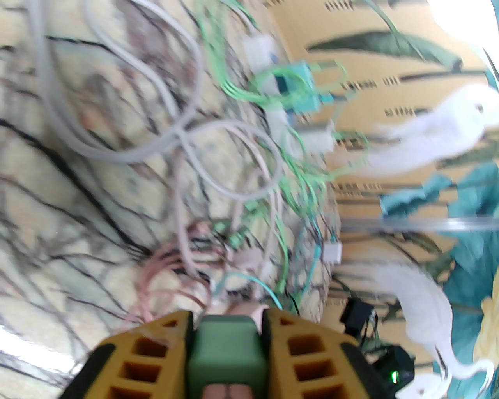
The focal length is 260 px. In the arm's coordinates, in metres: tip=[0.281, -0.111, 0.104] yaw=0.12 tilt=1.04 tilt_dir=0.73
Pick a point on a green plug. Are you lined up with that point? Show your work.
Green plug: pixel (228, 351)
Going straight down, the gripper lands at: (213, 312)
Gap right in the picture ≈ -0.018 m (as if seen from straight overhead; perspective puts the point's pixel right of the landing spot)
Gap up in the picture ≈ -0.004 m
Picture right, in the arm's axes = (cos(yaw), sin(yaw)) = (cos(0.12), sin(0.12)) = (0.993, 0.120)
Picture up, in the arm's axes = (-sin(yaw), cos(yaw)) = (-0.120, 0.993)
Move = gap right · picture right + gap up · picture up = -0.018 · (0.993, 0.120) + (-0.004) · (-0.120, 0.993) = (-0.017, -0.006) m
New position = tip + move = (0.281, -0.111) + (-0.017, -0.006) = (0.264, -0.117) m
Length of the move = √((-0.017)² + (-0.006)²) = 0.018 m
Lined up (within 0.02 m)? 0.018 < 0.02, so yes
